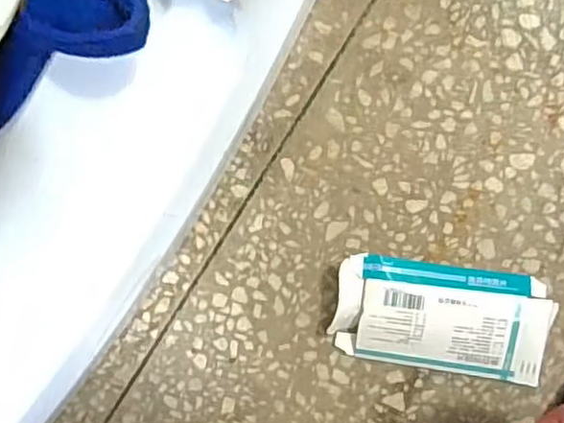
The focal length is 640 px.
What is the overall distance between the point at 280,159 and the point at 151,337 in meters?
0.162

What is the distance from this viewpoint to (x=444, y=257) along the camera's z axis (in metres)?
0.441

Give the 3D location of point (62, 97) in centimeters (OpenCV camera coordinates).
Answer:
(-11.7, -6.2, 37.5)

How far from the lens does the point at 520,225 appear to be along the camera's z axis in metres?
0.430

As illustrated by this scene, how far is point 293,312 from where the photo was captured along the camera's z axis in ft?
1.523

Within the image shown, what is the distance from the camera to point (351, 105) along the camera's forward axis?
0.439 meters

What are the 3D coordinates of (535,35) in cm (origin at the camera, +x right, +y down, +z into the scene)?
(17.0, -11.7, 41.2)

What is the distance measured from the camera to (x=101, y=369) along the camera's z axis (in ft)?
1.622

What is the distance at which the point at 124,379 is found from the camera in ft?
1.622

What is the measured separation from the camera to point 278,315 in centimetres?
46.6

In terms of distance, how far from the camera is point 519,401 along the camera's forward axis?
17.51 inches

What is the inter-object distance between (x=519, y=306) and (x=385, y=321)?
0.093 meters

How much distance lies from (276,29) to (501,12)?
149mm

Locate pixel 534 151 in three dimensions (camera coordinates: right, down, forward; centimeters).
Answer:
(17.4, -4.2, 42.2)

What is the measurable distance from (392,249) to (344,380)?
10.3cm

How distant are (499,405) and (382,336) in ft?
0.345

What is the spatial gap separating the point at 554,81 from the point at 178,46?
24.3 centimetres

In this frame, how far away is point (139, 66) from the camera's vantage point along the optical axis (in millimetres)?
384
